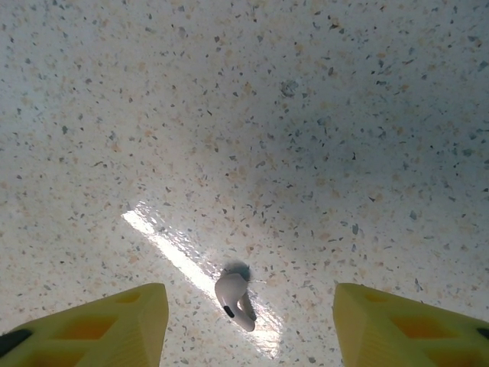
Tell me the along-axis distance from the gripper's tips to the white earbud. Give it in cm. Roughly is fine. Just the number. 4
